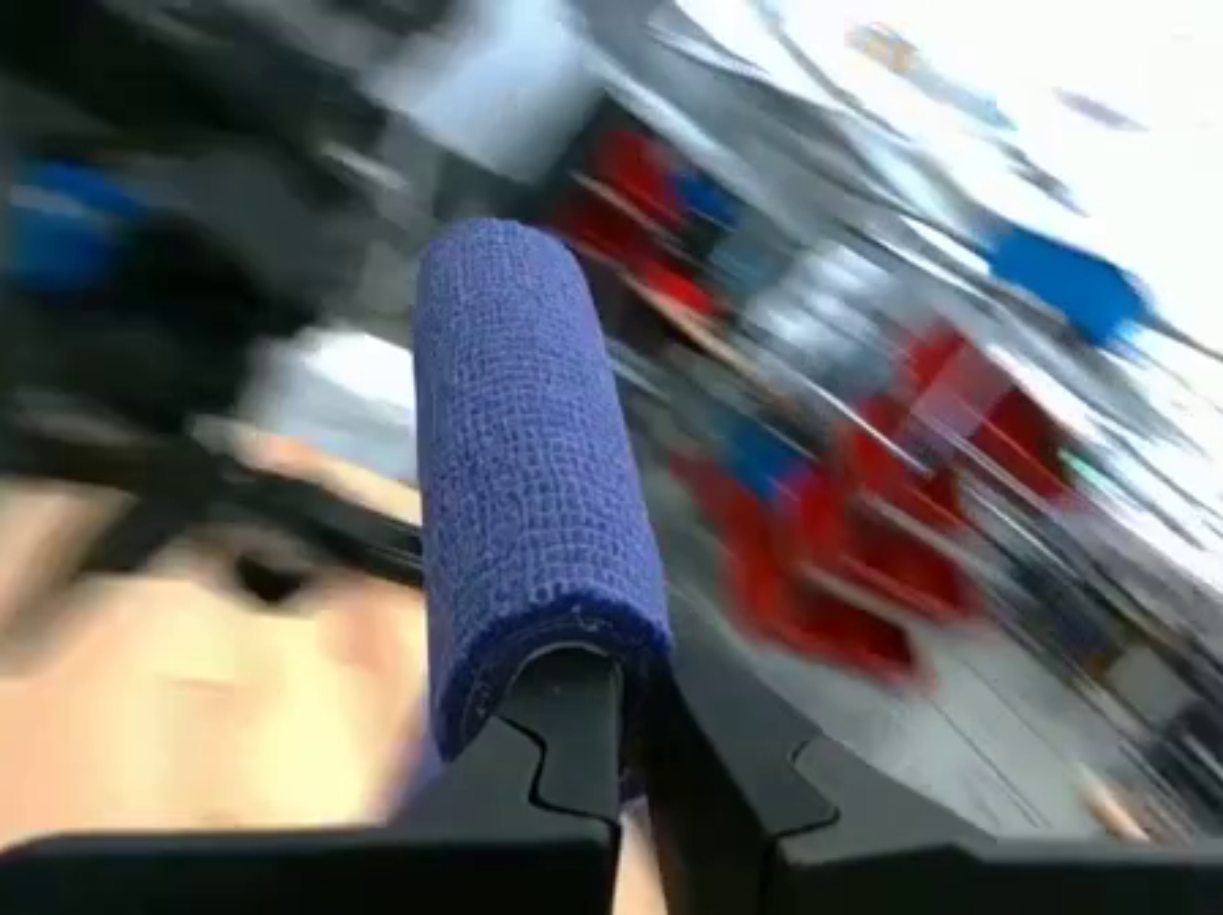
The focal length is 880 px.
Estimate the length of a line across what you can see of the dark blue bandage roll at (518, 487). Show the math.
Physical span ≈ 2.8 cm
Edges: (423, 491), (638, 482)
Apparent span = √((638 - 423)² + (491 - 482)²) = 215 px
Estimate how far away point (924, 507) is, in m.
3.19
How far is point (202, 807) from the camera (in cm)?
43.8
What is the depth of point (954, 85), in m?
3.94
